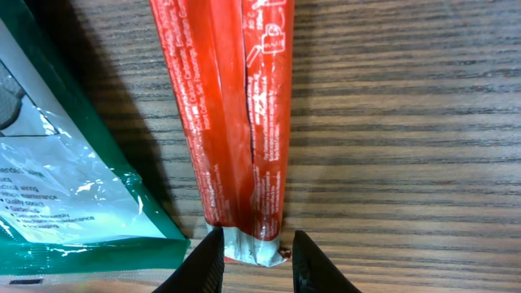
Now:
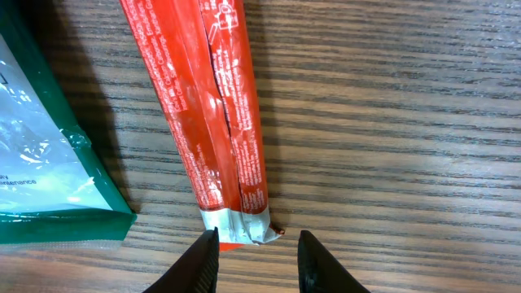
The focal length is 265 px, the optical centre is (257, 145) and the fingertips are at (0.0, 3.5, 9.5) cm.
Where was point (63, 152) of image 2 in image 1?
[115, 189]
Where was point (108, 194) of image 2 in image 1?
[160, 223]
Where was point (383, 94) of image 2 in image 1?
[470, 99]
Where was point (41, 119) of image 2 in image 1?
[92, 161]
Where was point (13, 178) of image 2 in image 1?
[73, 216]
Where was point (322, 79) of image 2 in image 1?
[391, 90]
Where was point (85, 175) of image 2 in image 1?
[137, 208]
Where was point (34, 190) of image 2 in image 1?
[93, 224]
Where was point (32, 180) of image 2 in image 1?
[91, 216]
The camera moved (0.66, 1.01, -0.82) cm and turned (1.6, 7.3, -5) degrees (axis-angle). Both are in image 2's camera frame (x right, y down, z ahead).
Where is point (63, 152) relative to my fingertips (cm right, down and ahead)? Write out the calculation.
Same point in image 1: (115, 189)
Lens distortion: small
With the camera's turn undone = (115, 189) rotated by (-1.6, -7.3, 5) degrees = (63, 185)
Shift in y = 185 - 152 = 33 px
Pixels from centre = 185 - 145 = 40 px
Depth = (focal length · move down - pixels from centre · move ahead) / shift = (265 · 1.01 - 40 · (-0.82)) / 33 = (267.65 - (-32.8)) / 33 = 300.45 / 33 = 9.1 cm
Right of the camera = (x - centre x) · depth / focal length = (63 - 257) · 9.1 / 265 = -6.7 cm
Down from the camera = (y - centre y) · depth / focal length = (152 - 145) · 9.1 / 265 = 0.2 cm
Offset = (right, down, depth) - fingertips = (-6.7, 0.2, 9.1) - (0.0, 3.5, 9.5) = (-6.7, -3.3, -0.4) cm
Between the fingers? no
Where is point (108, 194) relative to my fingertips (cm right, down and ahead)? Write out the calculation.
Same point in image 1: (160, 223)
Lens distortion: small
With the camera's turn undone = (160, 223) rotated by (-1.6, -7.3, 5) degrees = (111, 225)
Shift in y = 225 - 194 = 31 px
Pixels from centre = 225 - 145 = 80 px
Depth = (focal length · move down - pixels from centre · move ahead) / shift = (265 · 1.01 - 80 · (-0.82)) / 31 = (267.65 - (-65.6)) / 31 = 333.25 / 31 = 10.8 cm
Right of the camera = (x - centre x) · depth / focal length = (108 - 257) · 10.8 / 265 = -6.1 cm
Down from the camera = (y - centre y) · depth / focal length = (194 - 145) · 10.8 / 265 = 2.0 cm
Offset = (right, down, depth) - fingertips = (-6.1, 2.0, 10.8) - (0.0, 3.5, 9.5) = (-6.1, -1.5, 1.3) cm
Between the fingers? no
